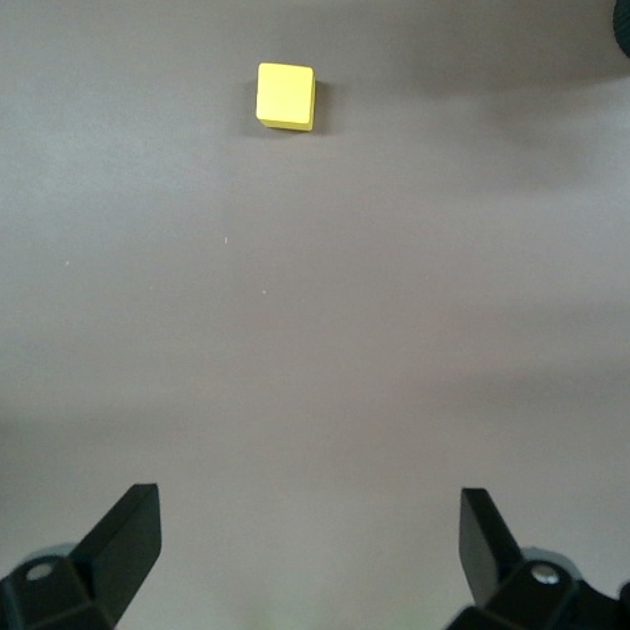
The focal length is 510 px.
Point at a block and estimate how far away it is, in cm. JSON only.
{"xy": [286, 95], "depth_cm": 47.2}
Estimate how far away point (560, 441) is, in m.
0.596
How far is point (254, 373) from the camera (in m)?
0.577
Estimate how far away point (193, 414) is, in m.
0.587
